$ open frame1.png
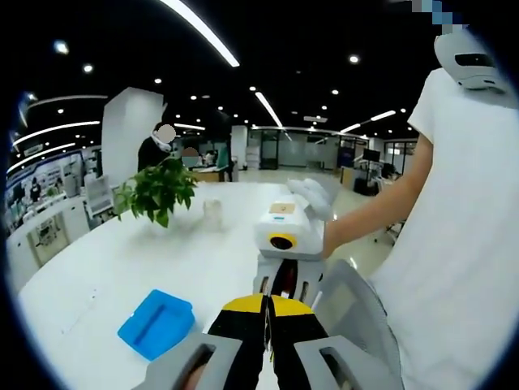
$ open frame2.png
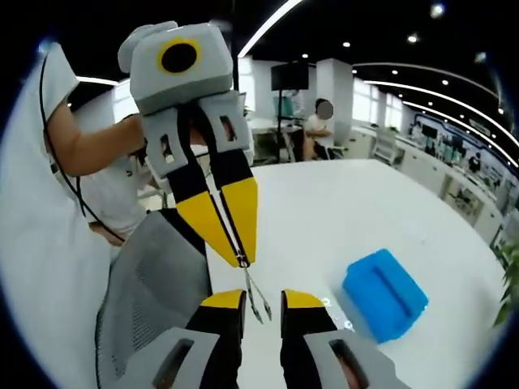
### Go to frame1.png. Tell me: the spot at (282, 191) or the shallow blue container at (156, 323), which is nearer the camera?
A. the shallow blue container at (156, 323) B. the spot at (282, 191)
A

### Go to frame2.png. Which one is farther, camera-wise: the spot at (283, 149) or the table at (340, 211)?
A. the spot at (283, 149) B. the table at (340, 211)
A

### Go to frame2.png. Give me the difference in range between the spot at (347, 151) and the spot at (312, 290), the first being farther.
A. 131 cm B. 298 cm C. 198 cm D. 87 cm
B

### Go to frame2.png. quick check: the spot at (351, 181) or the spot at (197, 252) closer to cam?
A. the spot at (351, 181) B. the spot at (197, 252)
B

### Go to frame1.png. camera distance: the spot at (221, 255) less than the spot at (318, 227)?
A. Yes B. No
B

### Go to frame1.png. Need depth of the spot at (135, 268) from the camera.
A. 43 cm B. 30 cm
A

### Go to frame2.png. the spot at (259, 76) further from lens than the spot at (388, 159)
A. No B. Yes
B

